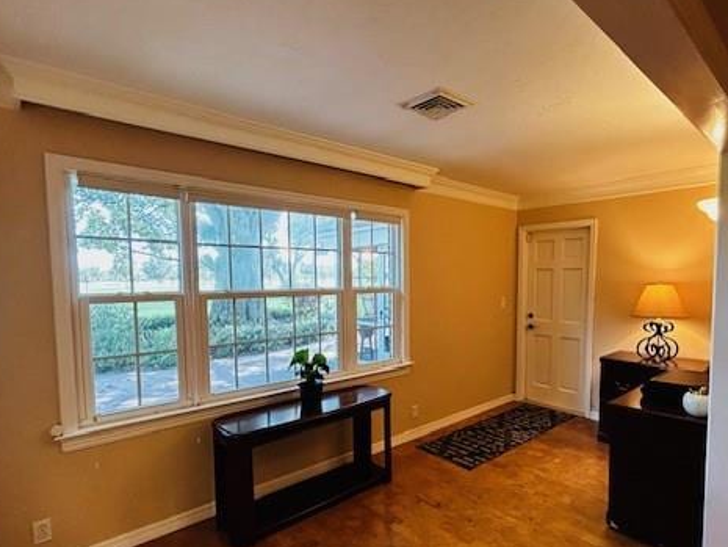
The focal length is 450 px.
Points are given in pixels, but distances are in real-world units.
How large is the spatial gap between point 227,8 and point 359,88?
2.41 ft

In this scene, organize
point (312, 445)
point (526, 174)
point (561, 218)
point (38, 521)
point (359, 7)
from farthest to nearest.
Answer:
1. point (561, 218)
2. point (526, 174)
3. point (312, 445)
4. point (38, 521)
5. point (359, 7)

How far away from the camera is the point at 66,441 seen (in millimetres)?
2263

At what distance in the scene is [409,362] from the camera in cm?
374

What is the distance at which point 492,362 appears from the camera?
4.56 metres

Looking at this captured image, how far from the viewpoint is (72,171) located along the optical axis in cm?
232

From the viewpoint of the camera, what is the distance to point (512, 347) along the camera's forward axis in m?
4.80

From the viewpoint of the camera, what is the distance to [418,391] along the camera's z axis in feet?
12.7

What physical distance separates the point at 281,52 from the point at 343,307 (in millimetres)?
1884

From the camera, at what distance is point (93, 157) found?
7.80 feet

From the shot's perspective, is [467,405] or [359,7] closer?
[359,7]

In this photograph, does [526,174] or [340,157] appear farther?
[526,174]

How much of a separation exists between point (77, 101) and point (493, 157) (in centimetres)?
250

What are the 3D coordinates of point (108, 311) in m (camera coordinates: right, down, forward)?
(-1.30, 0.21, 2.43)

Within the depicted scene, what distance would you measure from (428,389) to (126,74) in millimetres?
3093

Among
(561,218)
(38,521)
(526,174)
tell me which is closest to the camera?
(38,521)

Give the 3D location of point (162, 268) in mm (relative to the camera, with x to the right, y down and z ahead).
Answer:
(-1105, -15, 2601)

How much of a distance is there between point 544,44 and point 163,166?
78.1 inches

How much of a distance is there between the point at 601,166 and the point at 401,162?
162 centimetres

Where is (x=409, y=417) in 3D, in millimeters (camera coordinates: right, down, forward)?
(409, 1262, 3792)

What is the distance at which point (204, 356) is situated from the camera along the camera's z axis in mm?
2716

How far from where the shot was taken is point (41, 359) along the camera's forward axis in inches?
87.9

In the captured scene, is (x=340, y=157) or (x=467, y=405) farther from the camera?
(x=467, y=405)
